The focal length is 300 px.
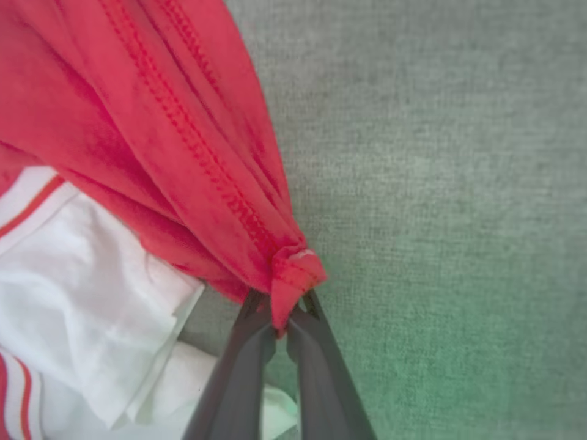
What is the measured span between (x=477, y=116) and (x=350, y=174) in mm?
37

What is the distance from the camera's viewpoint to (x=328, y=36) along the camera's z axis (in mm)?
86

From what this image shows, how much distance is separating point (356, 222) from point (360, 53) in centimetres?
4.8

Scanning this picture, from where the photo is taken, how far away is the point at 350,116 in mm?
90

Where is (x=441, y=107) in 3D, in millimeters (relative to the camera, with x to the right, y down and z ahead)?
(41, -31, 86)

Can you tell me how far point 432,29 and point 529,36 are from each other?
24mm

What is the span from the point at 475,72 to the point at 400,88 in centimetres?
1.9

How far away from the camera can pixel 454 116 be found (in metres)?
0.086

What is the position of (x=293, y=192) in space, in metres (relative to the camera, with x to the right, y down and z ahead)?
(0.000, -0.009, 0.097)

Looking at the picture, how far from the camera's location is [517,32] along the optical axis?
78 millimetres

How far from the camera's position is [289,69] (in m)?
0.090

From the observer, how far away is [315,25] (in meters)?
0.085

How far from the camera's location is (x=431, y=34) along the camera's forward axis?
81 mm

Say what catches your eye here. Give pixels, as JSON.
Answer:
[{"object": "garment", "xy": [70, 122]}]

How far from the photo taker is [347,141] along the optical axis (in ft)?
0.302
